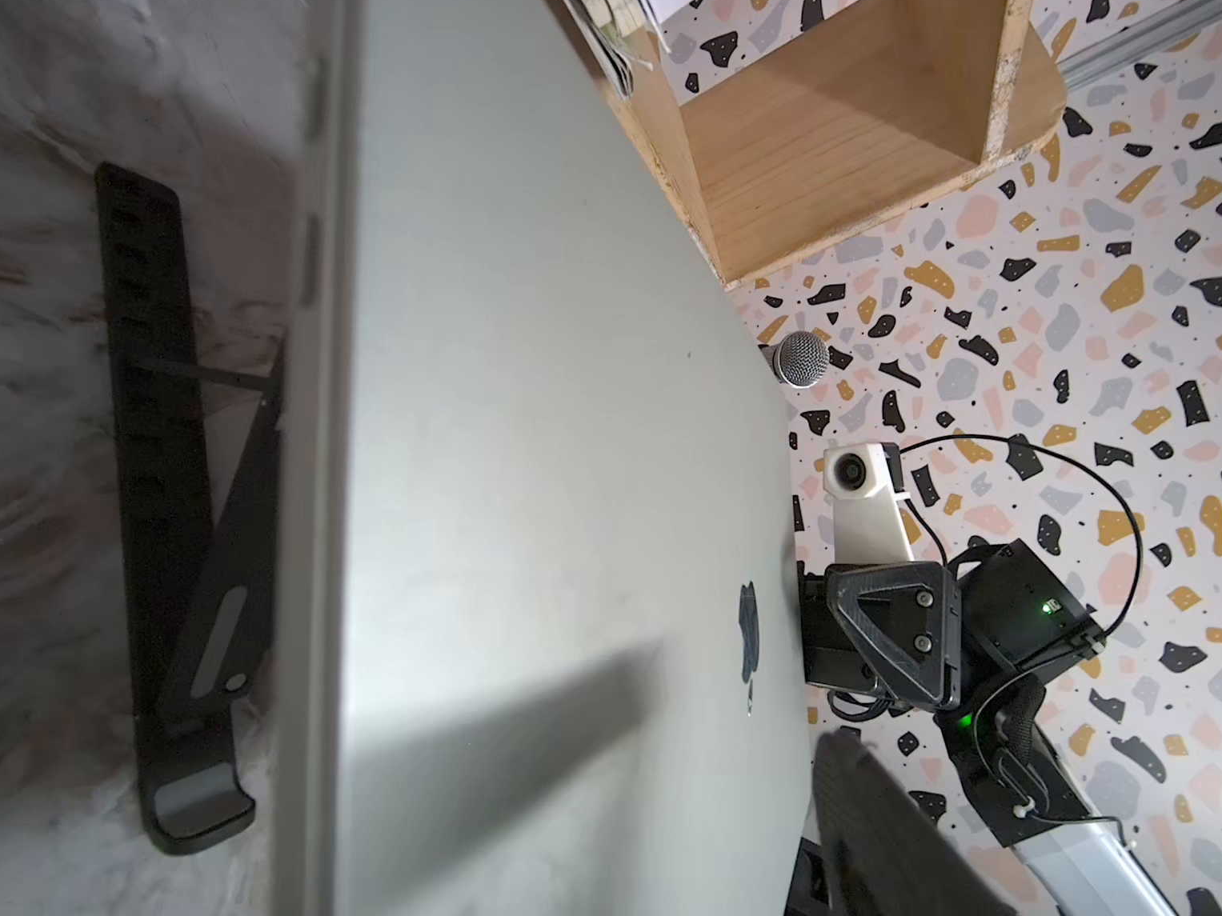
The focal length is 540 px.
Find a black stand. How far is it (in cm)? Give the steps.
Location: (162, 495)
Opposite edges: (187, 271), (227, 839)
Span in the image = √((227 - 187)² + (839 - 271)²) = 569 px
Actual span ≈ 23.5 cm
Depth = focal length × actual span / span in the image = 540 × 23.5 / 569 = 22.3 cm
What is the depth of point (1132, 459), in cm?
66.3
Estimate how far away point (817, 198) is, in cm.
43.5
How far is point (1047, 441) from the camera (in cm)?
69.8
